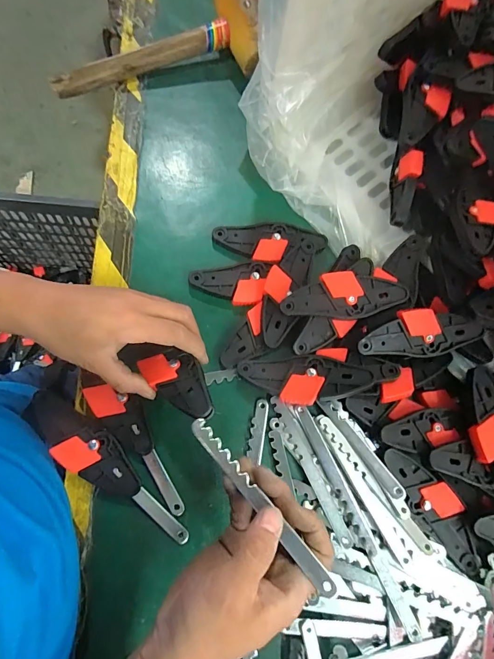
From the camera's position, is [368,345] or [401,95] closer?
[368,345]

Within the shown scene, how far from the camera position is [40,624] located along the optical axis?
24.3cm

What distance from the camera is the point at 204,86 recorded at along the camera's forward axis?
470 mm

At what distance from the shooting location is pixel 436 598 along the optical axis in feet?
1.04

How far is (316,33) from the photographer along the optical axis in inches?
12.69

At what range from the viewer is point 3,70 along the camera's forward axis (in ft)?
4.60

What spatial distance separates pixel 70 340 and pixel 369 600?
345mm

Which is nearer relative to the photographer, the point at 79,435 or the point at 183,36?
the point at 79,435

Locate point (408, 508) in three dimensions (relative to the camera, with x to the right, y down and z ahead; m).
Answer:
(0.147, 0.164, 0.334)

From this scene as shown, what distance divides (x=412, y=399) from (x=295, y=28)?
1.188 ft

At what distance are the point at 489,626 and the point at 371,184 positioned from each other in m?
0.45

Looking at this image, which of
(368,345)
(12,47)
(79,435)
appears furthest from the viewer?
(12,47)

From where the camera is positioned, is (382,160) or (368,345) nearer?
(368,345)

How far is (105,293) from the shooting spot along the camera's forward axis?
0.29 meters

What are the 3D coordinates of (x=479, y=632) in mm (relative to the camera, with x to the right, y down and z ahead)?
(203, 265, 320)

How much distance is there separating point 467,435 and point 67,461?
369 millimetres

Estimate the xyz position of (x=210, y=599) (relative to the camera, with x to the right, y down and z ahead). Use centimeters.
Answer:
(-2.3, 16.8, 22.2)

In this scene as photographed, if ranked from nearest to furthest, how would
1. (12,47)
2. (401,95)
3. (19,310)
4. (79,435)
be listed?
(19,310), (79,435), (401,95), (12,47)

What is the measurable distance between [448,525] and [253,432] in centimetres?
20.0

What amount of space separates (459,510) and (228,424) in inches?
9.06

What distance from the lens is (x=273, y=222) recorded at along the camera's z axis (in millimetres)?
415

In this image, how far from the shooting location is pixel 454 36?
393 millimetres

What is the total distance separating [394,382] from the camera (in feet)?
1.18
